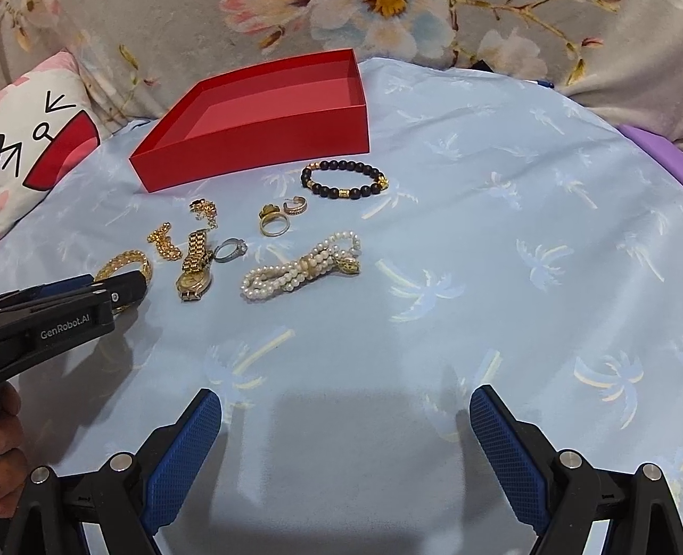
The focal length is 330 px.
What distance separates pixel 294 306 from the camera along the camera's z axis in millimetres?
171

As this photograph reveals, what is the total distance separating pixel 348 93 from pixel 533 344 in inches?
15.30

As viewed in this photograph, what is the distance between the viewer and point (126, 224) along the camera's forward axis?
0.871 ft

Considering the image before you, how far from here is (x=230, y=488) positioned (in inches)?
4.19

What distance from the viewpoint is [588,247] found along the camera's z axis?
181 mm

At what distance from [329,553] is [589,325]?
0.539 ft

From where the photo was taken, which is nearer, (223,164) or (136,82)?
(223,164)

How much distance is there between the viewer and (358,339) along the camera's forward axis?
15.2 centimetres

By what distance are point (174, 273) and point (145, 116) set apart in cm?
58.4

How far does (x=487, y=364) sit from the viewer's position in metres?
0.134

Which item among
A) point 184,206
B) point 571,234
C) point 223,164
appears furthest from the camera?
point 223,164

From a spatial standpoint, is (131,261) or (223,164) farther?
(223,164)

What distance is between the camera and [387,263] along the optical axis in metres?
0.187

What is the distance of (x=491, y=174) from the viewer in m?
0.251

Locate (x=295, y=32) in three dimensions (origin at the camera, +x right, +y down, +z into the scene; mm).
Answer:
(-77, -411, 433)

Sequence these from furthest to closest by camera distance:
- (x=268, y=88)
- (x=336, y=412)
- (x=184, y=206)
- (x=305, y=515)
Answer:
(x=268, y=88) > (x=184, y=206) > (x=336, y=412) > (x=305, y=515)

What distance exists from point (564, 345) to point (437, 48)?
1.690ft

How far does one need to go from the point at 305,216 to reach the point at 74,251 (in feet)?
0.807

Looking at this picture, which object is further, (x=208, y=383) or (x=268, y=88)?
(x=268, y=88)

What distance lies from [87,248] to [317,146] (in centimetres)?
24.3

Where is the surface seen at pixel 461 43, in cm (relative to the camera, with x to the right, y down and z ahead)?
(19.3, -39.2, 41.7)

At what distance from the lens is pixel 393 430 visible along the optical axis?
0.390 feet

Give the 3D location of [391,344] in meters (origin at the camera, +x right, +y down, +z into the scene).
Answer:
(0.023, 0.031, 0.148)
